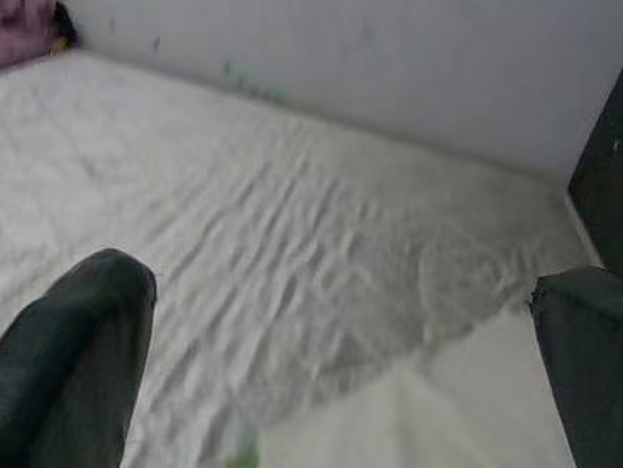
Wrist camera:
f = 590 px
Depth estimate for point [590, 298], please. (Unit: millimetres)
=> 86 mm
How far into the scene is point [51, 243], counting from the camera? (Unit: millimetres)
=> 756 mm
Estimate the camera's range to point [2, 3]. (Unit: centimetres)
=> 137.5 cm
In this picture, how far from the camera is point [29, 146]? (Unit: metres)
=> 0.973 m
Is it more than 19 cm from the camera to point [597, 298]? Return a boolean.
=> false
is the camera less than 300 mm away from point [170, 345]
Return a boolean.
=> false
